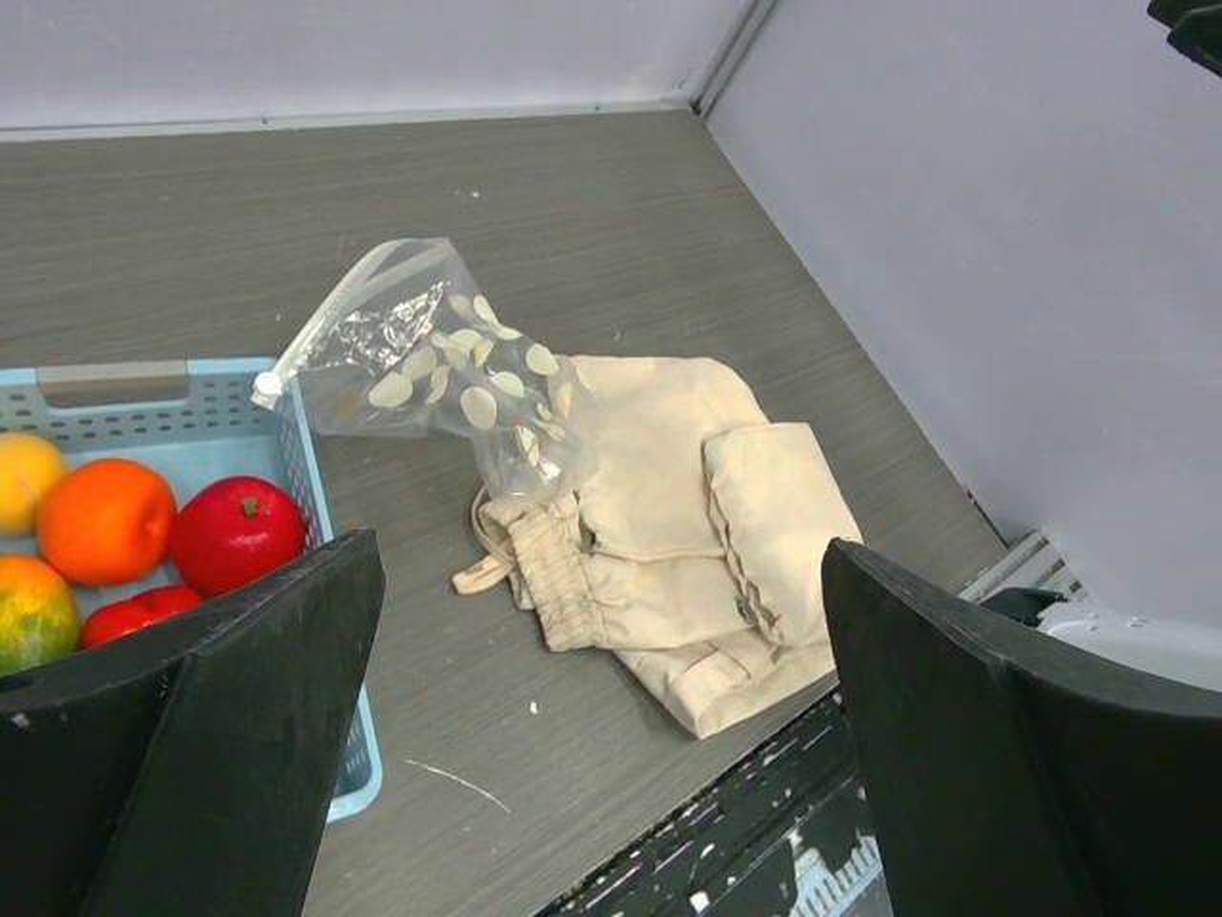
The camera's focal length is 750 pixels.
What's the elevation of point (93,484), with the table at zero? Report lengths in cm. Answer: 7.0cm
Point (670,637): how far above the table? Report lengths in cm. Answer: 3.6cm
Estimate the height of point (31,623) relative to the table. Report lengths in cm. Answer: 6.3cm
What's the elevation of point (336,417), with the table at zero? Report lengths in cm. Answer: 8.9cm
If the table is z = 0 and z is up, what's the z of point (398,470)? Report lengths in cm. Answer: 0.0cm
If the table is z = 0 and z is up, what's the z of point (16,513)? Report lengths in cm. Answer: 4.6cm
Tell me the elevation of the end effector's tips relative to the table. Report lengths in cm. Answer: 41.5cm
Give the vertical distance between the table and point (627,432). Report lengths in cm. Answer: 3.1cm
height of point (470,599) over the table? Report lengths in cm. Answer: 0.0cm
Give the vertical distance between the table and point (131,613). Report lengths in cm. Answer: 5.9cm
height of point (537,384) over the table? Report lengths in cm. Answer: 8.1cm
